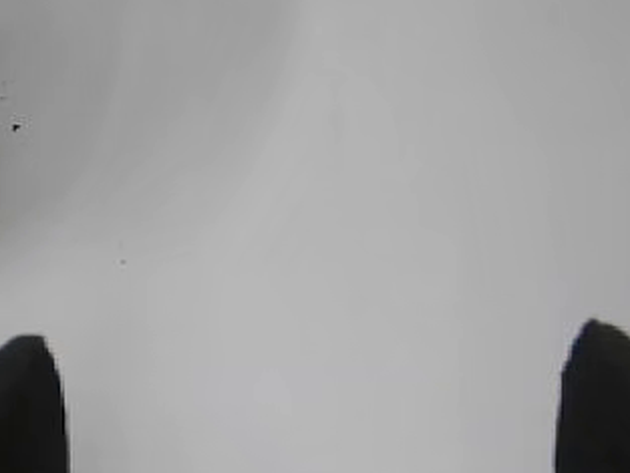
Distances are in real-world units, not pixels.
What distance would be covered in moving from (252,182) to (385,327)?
3.44 inches

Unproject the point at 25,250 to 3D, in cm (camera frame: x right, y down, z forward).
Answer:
(-11.6, 0.6, 39.8)

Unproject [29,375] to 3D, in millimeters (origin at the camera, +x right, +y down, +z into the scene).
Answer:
(-30, 15, 106)

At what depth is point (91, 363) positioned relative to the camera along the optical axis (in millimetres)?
370

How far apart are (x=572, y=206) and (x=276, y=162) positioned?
0.125 meters

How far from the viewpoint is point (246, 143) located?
427mm

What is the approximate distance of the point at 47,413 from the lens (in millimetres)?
113

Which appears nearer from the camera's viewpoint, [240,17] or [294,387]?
[294,387]

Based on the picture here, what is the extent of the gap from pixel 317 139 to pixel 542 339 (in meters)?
0.130

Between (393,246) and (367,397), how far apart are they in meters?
0.067

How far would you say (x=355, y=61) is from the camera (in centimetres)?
45.4

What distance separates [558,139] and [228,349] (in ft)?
0.560

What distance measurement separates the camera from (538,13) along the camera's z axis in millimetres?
470

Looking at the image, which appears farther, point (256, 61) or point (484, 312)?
point (256, 61)

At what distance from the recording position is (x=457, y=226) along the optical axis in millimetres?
402

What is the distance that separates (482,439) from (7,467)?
0.270 meters

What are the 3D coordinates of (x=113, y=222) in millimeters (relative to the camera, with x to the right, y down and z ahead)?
(-82, -6, 405)

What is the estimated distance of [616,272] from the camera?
38.8 centimetres

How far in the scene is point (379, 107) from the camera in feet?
1.437

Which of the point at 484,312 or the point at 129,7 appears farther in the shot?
the point at 129,7

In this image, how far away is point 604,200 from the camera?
16.07 inches
